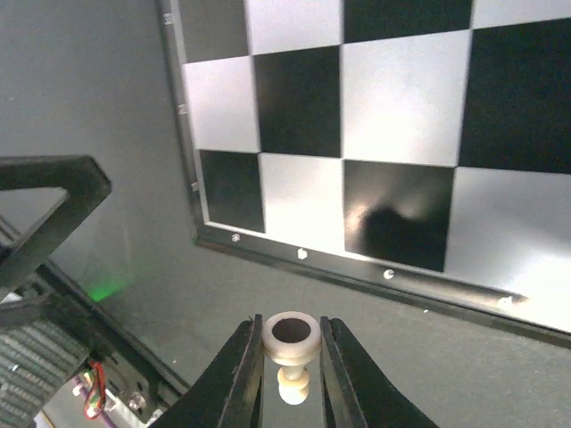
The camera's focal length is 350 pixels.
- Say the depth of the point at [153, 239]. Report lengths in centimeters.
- approx. 20.8 cm
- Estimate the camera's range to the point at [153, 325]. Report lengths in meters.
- approx. 0.250 m
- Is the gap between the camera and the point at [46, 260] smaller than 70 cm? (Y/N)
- Y
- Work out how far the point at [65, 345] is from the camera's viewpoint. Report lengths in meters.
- approx. 0.282 m
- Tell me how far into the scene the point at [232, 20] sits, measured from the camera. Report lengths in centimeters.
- approx. 10.9 cm
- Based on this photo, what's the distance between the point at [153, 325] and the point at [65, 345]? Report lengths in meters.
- approx. 0.094 m
